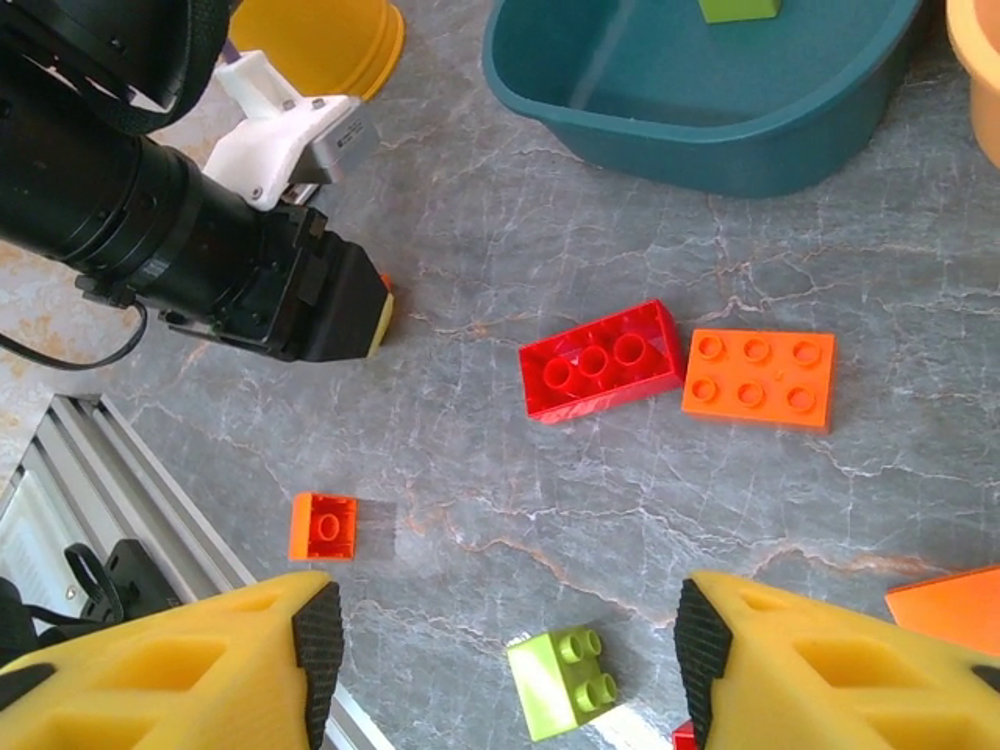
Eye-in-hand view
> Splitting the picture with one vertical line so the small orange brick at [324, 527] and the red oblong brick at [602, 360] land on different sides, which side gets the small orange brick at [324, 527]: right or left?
left
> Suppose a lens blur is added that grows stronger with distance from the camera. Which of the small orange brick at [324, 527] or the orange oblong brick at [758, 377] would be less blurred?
the orange oblong brick
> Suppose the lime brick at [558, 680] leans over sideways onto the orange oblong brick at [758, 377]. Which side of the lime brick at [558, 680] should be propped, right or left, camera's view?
right
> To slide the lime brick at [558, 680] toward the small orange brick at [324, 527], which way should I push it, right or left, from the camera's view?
left
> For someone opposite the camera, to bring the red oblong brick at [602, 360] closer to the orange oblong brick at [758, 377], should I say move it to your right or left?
left
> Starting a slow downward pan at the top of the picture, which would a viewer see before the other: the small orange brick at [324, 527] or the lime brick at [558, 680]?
the small orange brick
